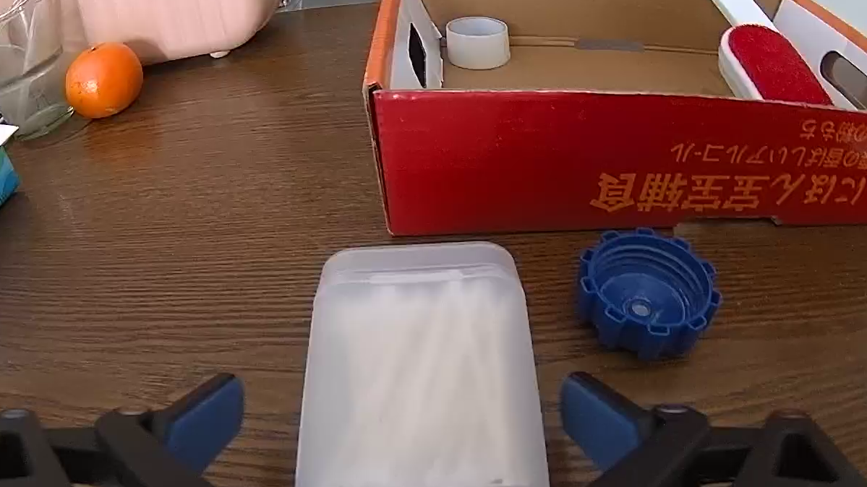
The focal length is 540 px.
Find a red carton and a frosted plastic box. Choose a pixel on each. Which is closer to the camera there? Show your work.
Red carton: at (646, 170), depth: about 20.5 cm
Frosted plastic box: at (423, 386), depth: about 13.7 cm
Compare the depths: 13.7 < 20.5
Closer: frosted plastic box
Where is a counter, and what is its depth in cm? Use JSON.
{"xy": [190, 227], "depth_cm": 25.7}
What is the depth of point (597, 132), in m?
0.193
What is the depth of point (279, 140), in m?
0.312
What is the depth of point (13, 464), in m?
0.072
